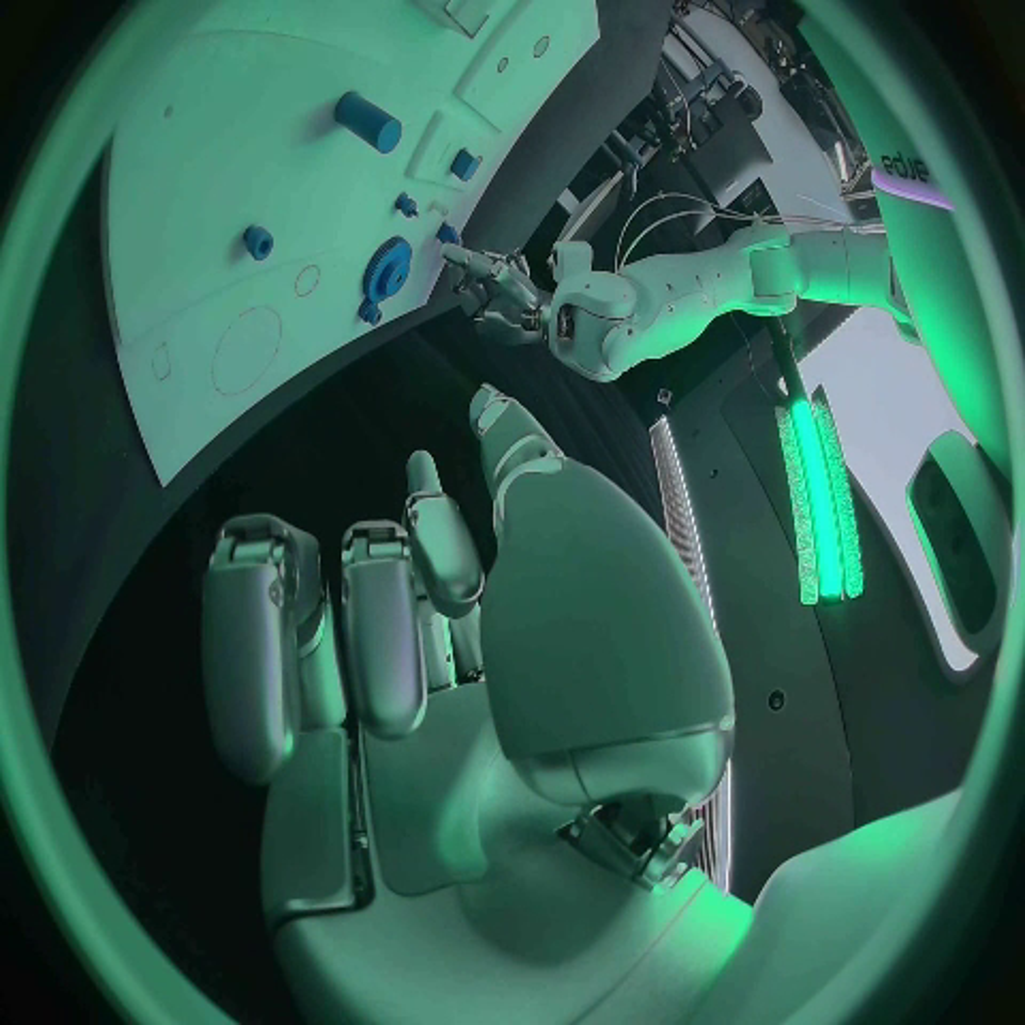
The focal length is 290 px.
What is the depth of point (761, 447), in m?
1.508
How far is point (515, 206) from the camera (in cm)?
40.0
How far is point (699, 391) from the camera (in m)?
2.420
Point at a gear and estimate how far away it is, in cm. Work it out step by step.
Location: (391, 267)
Edge pixels: (371, 302), (403, 239)
Span in the image = √((403 − 371)² + (302 − 239)²) = 71 px
Physical span ≈ 6.0 cm
Depth = focal length × physical span / span in the image = 290 × 6.0 / 71 = 24.5 cm
